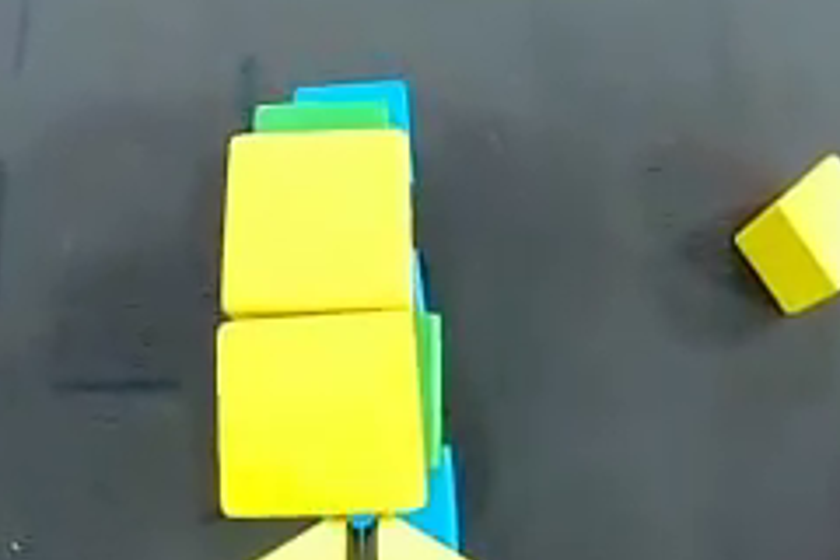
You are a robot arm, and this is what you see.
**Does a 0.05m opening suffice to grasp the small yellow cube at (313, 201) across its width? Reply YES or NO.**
YES

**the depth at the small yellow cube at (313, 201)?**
119mm or so.

